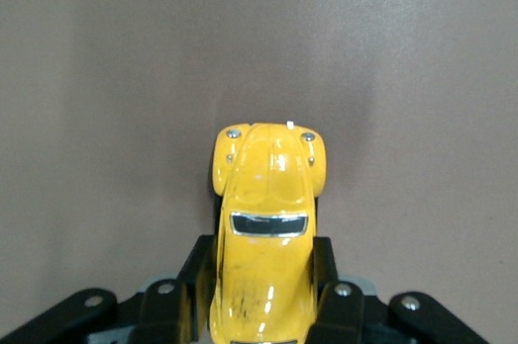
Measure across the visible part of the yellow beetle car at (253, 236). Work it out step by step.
Physical size ≈ 3.5 cm
Endpoints: (217, 236), (312, 238)
Apparent size = √((312 − 217)² + (238 − 236)²) = 95 px
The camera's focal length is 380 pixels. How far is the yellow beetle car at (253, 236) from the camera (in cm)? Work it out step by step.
Distance = focal length × physical size / apparent size = 380 × 3.5 / 95 = 14.0 cm
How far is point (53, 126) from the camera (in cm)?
17.1
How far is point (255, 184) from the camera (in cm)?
14.1
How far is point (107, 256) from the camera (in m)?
0.17
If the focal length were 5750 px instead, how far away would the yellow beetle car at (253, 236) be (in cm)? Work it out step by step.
Distance = focal length × physical size / apparent size = 5750 × 3.5 / 95 = 211.8 cm
